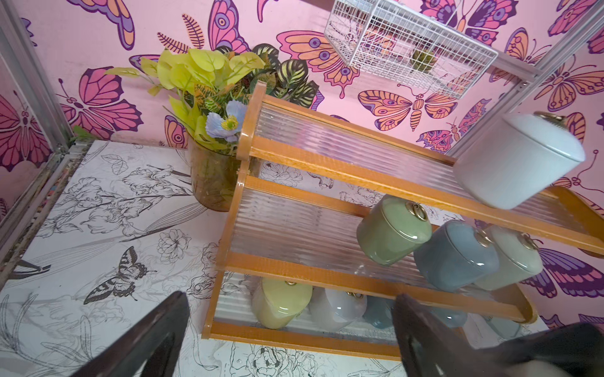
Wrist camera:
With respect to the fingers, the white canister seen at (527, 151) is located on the right.
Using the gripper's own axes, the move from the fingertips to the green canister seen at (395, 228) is 13.2 cm to the right, 8.1 cm down and 15.5 cm forward.
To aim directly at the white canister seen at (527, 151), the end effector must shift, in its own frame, up.
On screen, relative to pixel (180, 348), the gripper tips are higher.
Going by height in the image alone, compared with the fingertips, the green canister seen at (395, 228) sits higher.
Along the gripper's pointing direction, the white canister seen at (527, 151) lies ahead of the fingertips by 13.0 cm.
